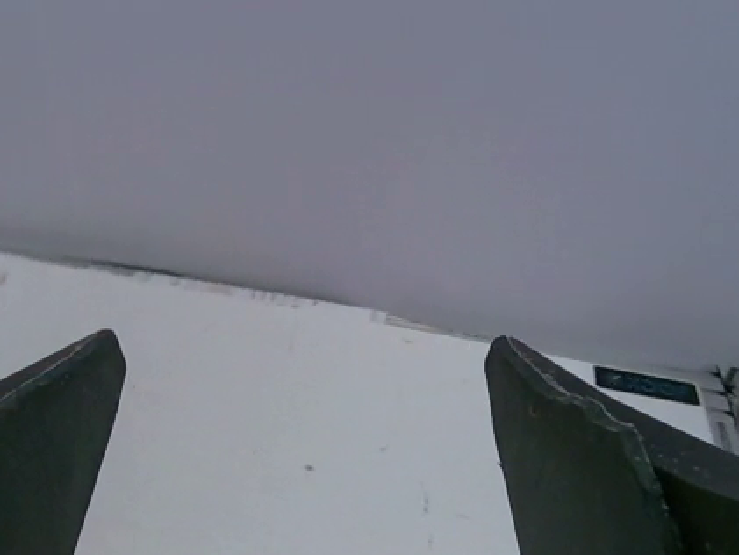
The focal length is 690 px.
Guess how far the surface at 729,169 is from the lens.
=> About 67.0 cm
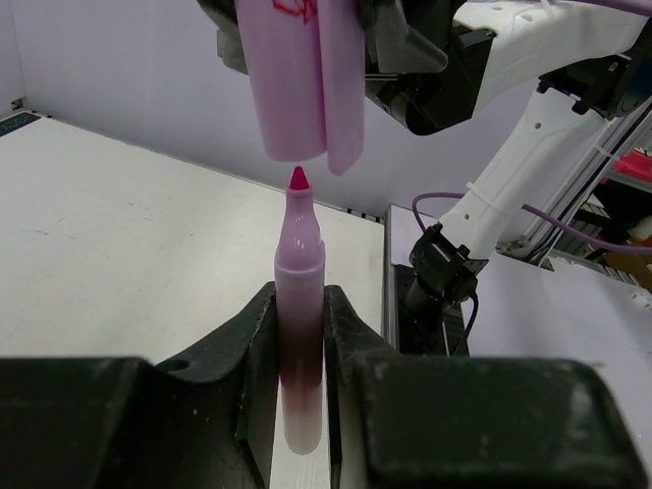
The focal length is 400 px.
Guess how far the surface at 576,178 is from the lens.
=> About 69.8 cm
